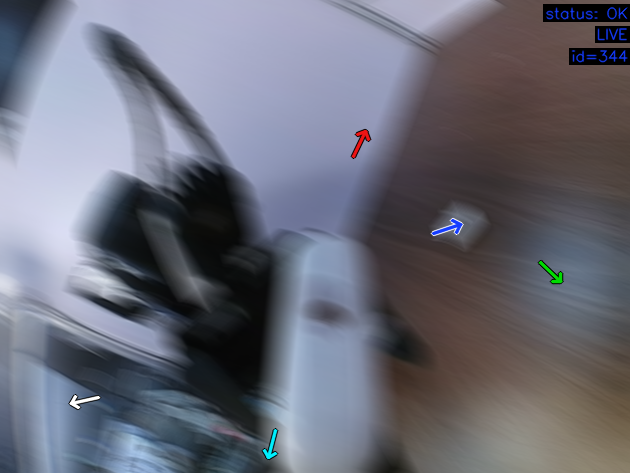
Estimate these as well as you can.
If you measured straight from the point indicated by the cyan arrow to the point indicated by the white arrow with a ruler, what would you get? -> ~534.2 centimetres
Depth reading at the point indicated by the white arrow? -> ~351.5 centimetres
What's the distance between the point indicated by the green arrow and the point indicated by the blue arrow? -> ~17.1 centimetres
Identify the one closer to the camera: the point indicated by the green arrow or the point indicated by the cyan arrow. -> the point indicated by the cyan arrow
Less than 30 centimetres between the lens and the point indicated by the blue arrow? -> no
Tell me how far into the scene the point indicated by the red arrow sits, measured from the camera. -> ~78.1 centimetres
